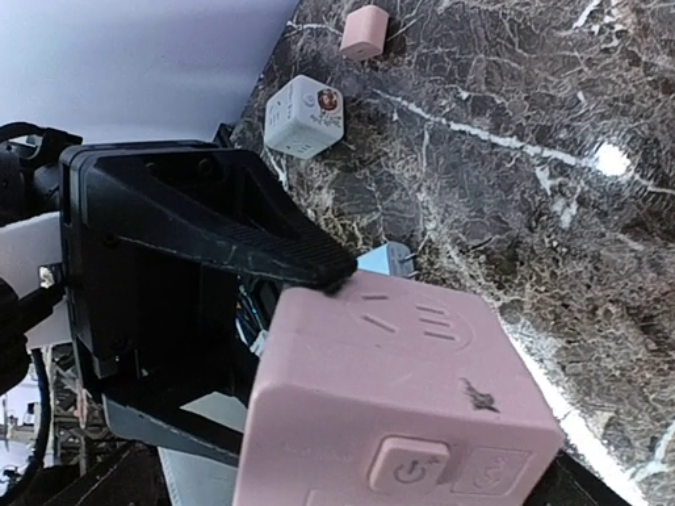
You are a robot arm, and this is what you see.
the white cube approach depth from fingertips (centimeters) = 33.7
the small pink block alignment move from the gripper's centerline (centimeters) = right by 2.0 / up by 10.2
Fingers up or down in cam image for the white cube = up
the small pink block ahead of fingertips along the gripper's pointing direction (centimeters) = 36.3
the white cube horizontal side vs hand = left
